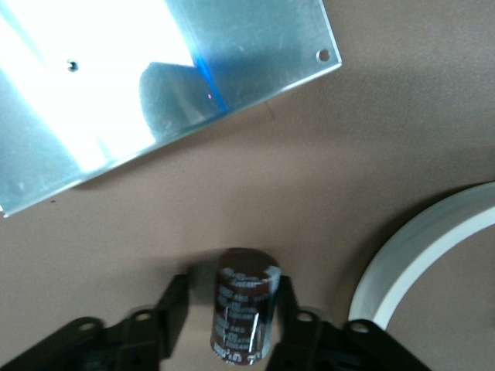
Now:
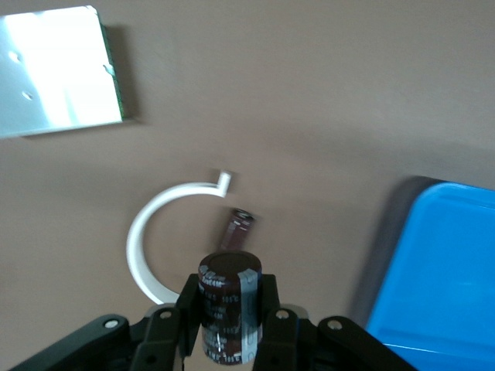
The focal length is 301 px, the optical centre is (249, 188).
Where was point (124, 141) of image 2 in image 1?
[299, 136]
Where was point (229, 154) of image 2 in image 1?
out of view
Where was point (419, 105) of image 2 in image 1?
out of view
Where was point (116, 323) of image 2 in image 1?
on the gripper
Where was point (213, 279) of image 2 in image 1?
moved
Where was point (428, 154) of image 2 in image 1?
out of view
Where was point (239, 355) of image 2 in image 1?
moved
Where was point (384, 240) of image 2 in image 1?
out of view
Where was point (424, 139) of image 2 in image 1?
out of view
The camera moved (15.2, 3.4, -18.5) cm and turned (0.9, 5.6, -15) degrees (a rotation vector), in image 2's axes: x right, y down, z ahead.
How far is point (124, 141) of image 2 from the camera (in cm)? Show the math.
Same point in image 1: (299, 136)
Lens distortion: small
Corrected for the turn = (299, 136) rotated by (-0.9, -5.6, 15) degrees = (280, 152)
Disparity in x = 280 - 124 = 156 px
Pixels from centre = 280 - 249 = 31 px
Depth = (focal length · move right - pixels from centre · move ahead) / disparity = (301 · 15.2 - 31 · (-18.5)) / 156 = (4575.2 - (-573.5)) / 156 = 5148.7 / 156 = 33.0 cm
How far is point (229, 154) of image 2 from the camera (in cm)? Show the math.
Same point in image 1: out of view, so can't triangulate
Depth by eye ≈ 33.4 cm
